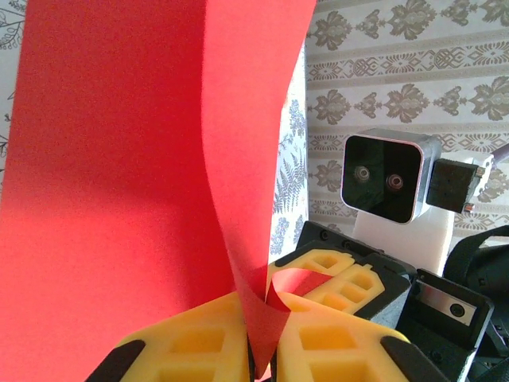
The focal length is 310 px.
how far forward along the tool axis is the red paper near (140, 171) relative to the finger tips 46 millimeters
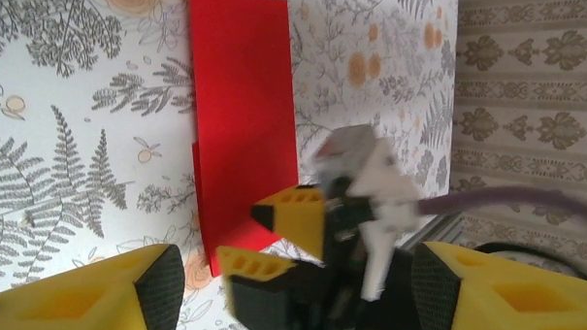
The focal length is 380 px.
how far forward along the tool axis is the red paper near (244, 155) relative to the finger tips 175 millimeters
